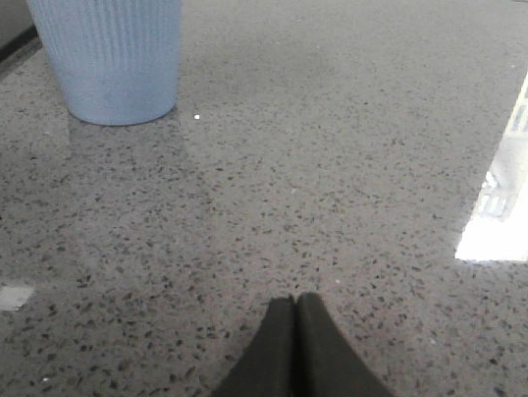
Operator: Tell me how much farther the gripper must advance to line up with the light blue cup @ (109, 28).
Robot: 0.126 m in the pointing direction.
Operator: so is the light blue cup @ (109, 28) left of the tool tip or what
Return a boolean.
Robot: True
